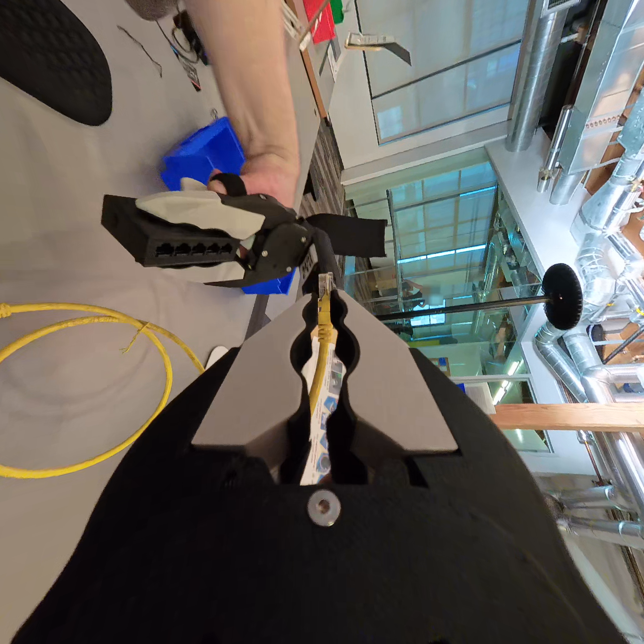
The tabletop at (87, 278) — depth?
0.31 meters
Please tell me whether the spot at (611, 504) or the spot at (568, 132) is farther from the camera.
the spot at (568, 132)
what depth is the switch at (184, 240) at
0.20 meters
